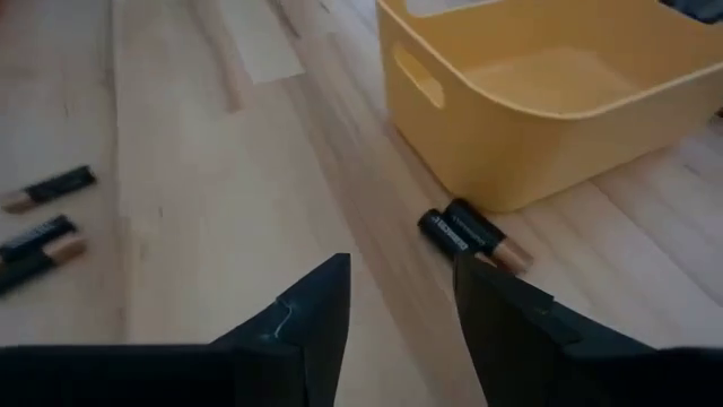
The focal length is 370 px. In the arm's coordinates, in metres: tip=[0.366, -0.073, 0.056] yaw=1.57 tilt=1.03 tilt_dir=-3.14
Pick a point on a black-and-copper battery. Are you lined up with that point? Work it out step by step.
Black-and-copper battery: pixel (488, 241)
Going straight down, the gripper lands at: (389, 341)
Error right in the image ≈ 0.049 m
Error up in the image ≈ 0.044 m
Image right, in the arm's axes = (cos(yaw), sin(yaw)) = (cos(1.57), sin(1.57)) = (0.001, 1.000)
Image up, in the arm's axes = (-sin(yaw), cos(yaw)) = (-1.000, 0.001)
Move = error right × image right + error up × image up = 0.049 × (0.001, 1.000) + 0.044 × (-1.000, 0.001) = (-0.044, 0.049) m
New position = tip + move = (0.366, -0.073) + (-0.044, 0.049) = (0.322, -0.024) m
Length of the move = √((-0.044)² + 0.049²) = 0.066 m
Lined up (within 0.02 m)? 0.066 ≥ 0.02, so no
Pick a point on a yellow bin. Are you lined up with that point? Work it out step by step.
Yellow bin: pixel (543, 88)
Going straight down, the gripper lands at: (389, 341)
Error right in the image ≈ 0.119 m
Error up in the image ≈ 0.179 m
Image right, in the arm's axes = (cos(yaw), sin(yaw)) = (cos(1.57), sin(1.57)) = (0.001, 1.000)
Image up, in the arm's axes = (-sin(yaw), cos(yaw)) = (-1.000, 0.001)
Move = error right × image right + error up × image up = 0.119 × (0.001, 1.000) + 0.179 × (-1.000, 0.001) = (-0.179, 0.119) m
New position = tip + move = (0.366, -0.073) + (-0.179, 0.119) = (0.187, 0.046) m
Length of the move = √((-0.179)² + 0.119²) = 0.215 m
Lined up (within 0.02 m)? 0.215 ≥ 0.02, so no
